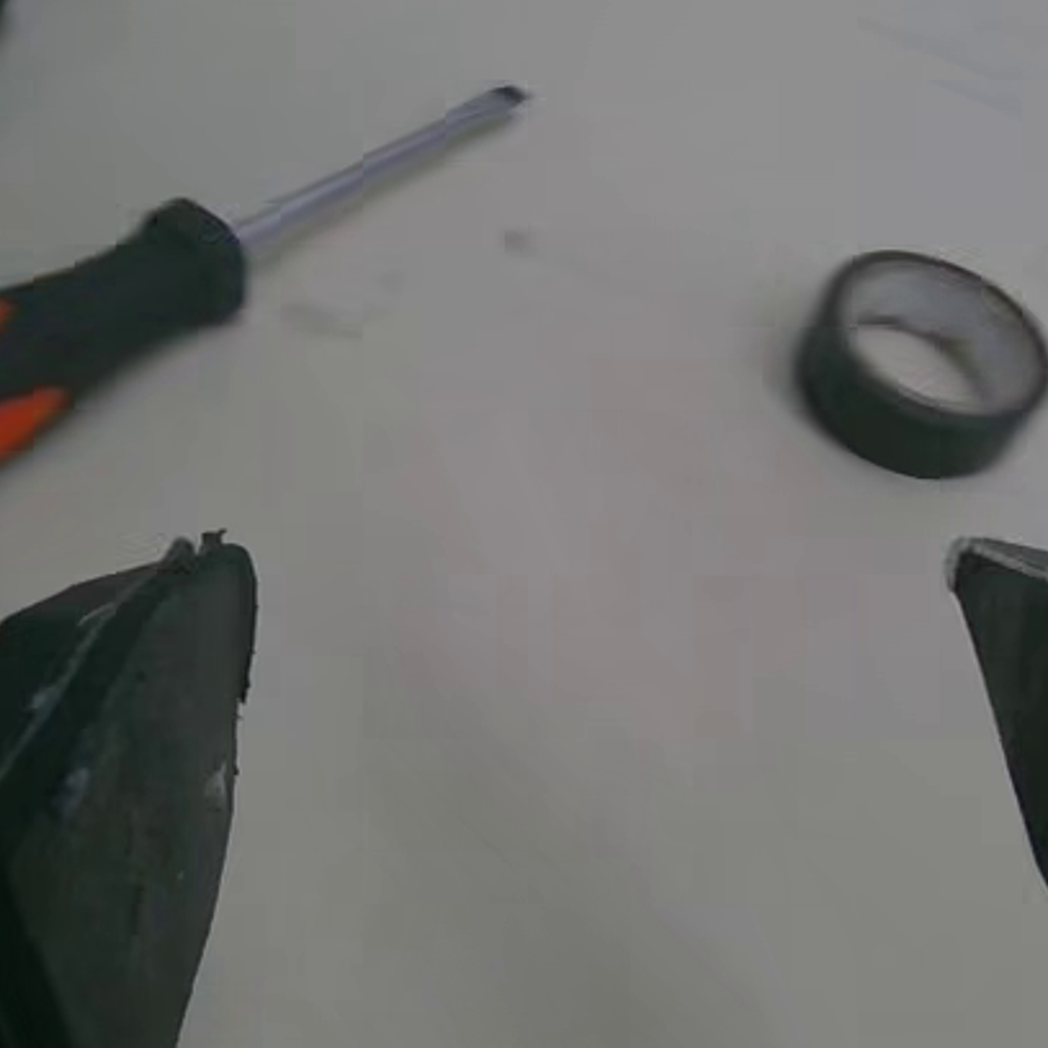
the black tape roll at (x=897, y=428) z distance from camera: 20.6 cm
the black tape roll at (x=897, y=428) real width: 4.9 cm
